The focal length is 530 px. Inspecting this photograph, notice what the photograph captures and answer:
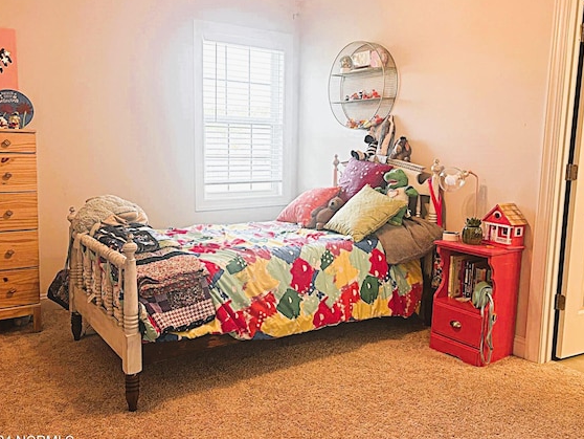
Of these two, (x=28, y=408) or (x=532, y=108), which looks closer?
(x=28, y=408)

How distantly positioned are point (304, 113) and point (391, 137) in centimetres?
119

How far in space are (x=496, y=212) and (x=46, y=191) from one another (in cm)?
308

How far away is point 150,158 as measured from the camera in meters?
4.24

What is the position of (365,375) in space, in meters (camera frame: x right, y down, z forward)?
(0.40, 0.84, 2.84)

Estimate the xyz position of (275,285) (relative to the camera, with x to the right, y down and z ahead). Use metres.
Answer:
(-0.09, 0.36, 2.89)

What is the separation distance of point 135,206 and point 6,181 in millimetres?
753

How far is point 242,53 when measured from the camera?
15.0ft

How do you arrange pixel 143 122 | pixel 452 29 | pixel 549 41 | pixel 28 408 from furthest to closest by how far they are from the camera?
pixel 143 122, pixel 452 29, pixel 549 41, pixel 28 408

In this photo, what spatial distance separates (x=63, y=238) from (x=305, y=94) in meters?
2.39

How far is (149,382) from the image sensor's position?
2.71m

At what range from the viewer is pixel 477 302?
118 inches

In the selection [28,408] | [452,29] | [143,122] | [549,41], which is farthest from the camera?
[143,122]

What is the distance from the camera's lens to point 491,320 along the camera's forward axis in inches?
116

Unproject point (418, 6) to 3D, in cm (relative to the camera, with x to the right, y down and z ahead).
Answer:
(89, -149, 368)

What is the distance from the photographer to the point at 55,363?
2928 mm

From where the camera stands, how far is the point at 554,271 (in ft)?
9.87

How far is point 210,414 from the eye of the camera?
2.41 meters

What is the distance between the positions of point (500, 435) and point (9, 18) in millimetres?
3848

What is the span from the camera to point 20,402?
2.48 m

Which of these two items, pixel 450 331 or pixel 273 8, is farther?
pixel 273 8

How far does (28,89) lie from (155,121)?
914 mm

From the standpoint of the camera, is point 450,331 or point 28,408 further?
point 450,331
